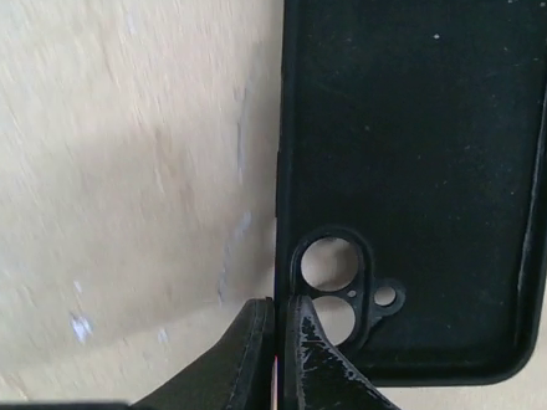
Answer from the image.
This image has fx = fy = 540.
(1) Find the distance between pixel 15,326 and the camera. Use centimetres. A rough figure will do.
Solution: 15 cm
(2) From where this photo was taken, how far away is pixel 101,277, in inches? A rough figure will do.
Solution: 6 in
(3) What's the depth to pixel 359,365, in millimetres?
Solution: 159 mm
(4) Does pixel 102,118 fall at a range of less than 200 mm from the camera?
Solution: yes
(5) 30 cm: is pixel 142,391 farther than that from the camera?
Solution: no
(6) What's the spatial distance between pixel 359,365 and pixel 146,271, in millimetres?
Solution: 69 mm
